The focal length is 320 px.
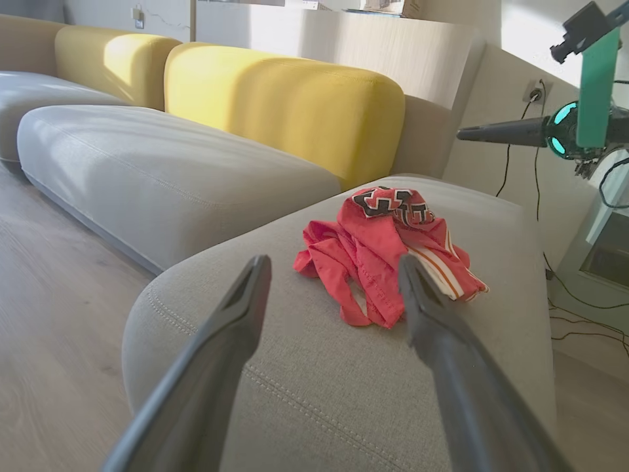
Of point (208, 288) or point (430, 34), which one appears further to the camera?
point (430, 34)

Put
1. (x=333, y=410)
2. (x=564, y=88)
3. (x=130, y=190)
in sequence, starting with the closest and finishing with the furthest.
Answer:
(x=333, y=410)
(x=130, y=190)
(x=564, y=88)

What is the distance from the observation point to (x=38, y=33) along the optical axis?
2.028 m

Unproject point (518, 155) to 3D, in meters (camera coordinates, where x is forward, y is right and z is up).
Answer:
(1.195, 0.806, 0.318)

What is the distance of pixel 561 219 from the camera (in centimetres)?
116.5

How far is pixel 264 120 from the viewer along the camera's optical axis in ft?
4.128

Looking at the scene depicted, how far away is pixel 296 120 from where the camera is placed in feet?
3.871

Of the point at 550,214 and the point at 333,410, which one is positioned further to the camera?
the point at 550,214

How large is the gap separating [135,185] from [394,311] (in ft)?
2.446

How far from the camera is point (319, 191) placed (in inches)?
39.94

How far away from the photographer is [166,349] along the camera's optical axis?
16.04 inches

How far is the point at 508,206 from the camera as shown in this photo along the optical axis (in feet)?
3.187

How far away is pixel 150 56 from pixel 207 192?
123.0cm

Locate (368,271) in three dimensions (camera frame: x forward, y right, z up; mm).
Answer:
(400, 67, -44)

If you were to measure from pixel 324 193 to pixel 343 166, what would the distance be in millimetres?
156

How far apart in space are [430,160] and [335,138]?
40.7 cm

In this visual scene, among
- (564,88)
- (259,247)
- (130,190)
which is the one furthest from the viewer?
(564,88)

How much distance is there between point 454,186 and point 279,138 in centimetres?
66.4

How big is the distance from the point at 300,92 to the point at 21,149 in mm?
1028

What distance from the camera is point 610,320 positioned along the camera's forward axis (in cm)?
109.3

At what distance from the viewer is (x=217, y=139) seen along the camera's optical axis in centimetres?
109.6

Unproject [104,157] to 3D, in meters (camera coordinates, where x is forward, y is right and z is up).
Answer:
(0.911, -0.572, 0.216)

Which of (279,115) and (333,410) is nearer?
(333,410)
